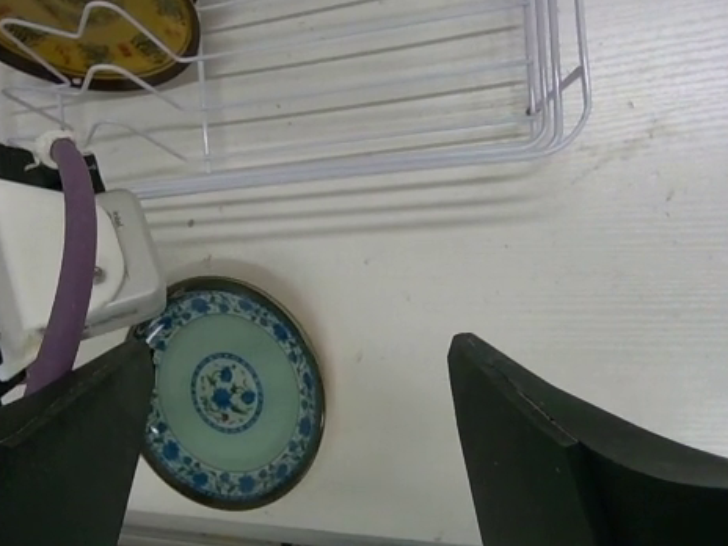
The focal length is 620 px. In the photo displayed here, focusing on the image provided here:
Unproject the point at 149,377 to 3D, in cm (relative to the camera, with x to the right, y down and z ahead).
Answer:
(-5.1, 2.5, 14.4)

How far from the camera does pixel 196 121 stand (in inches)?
15.82

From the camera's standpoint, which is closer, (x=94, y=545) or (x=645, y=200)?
(x=94, y=545)

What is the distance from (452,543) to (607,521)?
34.3 centimetres

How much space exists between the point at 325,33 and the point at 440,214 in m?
0.13

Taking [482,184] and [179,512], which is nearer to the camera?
[482,184]

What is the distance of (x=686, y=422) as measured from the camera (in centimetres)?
34.3

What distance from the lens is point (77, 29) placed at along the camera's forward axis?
1.183 feet

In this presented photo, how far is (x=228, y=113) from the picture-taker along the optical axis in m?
0.40

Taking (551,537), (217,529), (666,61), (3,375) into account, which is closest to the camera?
(551,537)

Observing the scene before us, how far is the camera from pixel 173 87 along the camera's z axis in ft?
1.33

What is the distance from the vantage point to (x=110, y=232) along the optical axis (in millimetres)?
185

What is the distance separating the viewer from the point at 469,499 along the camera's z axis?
376mm

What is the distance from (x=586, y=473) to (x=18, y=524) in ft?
0.24

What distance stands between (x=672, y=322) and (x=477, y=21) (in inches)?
7.72

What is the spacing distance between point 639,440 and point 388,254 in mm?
294

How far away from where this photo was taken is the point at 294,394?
38.5 centimetres

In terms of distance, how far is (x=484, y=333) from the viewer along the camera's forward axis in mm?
366

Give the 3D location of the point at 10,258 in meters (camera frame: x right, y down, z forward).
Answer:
(-0.107, -0.004, 0.179)

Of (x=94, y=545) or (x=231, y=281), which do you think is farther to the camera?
(x=231, y=281)

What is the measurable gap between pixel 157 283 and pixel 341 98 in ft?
0.72

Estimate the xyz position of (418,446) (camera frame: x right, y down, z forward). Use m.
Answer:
(0.032, 0.106, 0.381)

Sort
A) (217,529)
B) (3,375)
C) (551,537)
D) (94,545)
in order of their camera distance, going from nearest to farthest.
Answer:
1. (551,537)
2. (94,545)
3. (3,375)
4. (217,529)
